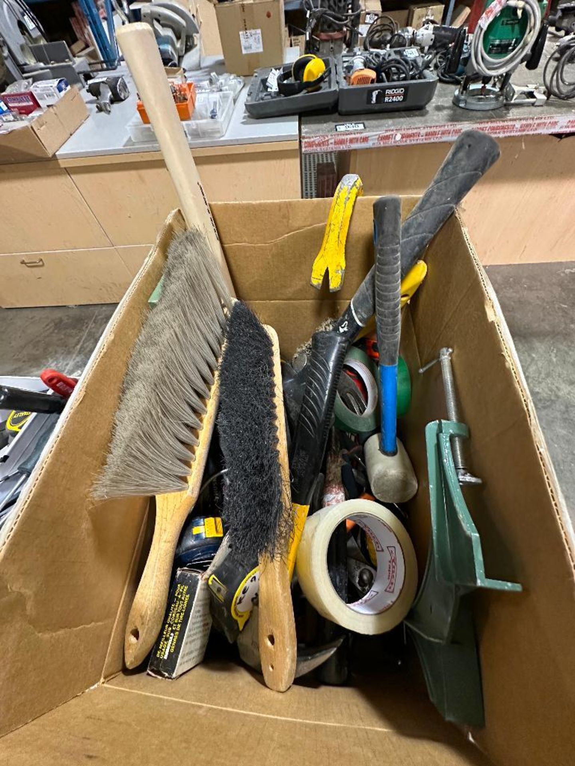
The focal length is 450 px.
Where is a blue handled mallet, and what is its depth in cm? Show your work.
Pixel: (387, 318)
Opposite edges: (385, 198), (389, 502)
Size in the image = √((389 − 385)² + (502 − 198)²) = 304 px
Real size ≈ 25.1 cm
Distance from the camera = focal length × real size / size in the image = 450 × 25.1 / 304 = 37.2 cm
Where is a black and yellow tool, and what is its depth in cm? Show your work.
Pixel: (337, 234)
Opposite edges: (319, 288), (351, 173)
Size in the image = √((351 − 319)² + (288 − 173)²) = 119 px
Real size ≈ 10.5 cm
Distance from the camera = focal length × real size / size in the image = 450 × 10.5 / 119 = 39.7 cm
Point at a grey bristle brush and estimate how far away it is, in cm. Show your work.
Pixel: (169, 419)
Opposite edges: (129, 667), (194, 229)
Size in the image = √((194 − 129)² + (667 − 229)²) = 443 px
Real size ≈ 32.6 cm
Distance from the camera = focal length × real size / size in the image = 450 × 32.6 / 443 = 33.1 cm
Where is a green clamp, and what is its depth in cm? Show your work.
Pixel: (449, 588)
Opposite edges: (445, 421), (454, 721)
Size in the image = √((454 − 445)² + (721 − 421)²) = 300 px
Real size ≈ 18.1 cm
Distance from the camera = focal length × real size / size in the image = 450 × 18.1 / 300 = 27.2 cm
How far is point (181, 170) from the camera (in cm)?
36.4
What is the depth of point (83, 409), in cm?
27.6
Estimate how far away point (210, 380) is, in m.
0.38
